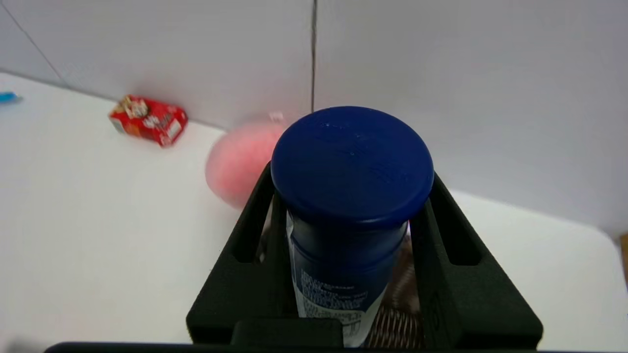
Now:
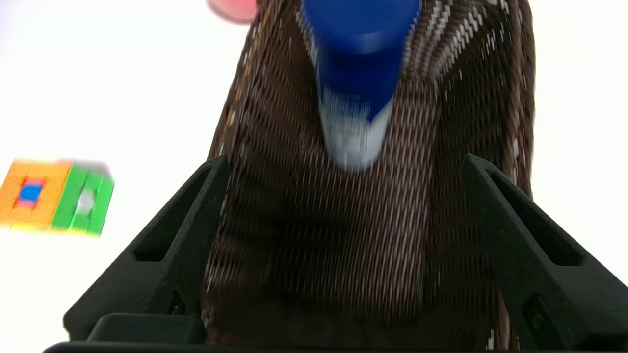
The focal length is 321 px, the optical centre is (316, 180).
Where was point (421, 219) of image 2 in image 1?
out of view
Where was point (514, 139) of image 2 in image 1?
out of view
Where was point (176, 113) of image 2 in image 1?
[154, 302]
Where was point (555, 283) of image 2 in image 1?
on the gripper
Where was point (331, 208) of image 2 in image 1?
out of view
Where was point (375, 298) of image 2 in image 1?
out of view
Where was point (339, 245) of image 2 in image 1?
out of view
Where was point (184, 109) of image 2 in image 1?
[162, 298]
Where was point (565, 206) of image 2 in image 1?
out of view
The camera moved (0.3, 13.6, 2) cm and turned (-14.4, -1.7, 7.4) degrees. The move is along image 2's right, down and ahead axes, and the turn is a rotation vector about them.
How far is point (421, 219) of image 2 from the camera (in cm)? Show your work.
Match in image 1: out of view, so can't triangulate
Estimated depth ≈ 29.4 cm
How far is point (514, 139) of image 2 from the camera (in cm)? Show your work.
Match in image 1: out of view, so can't triangulate
Estimated depth ≈ 20.6 cm
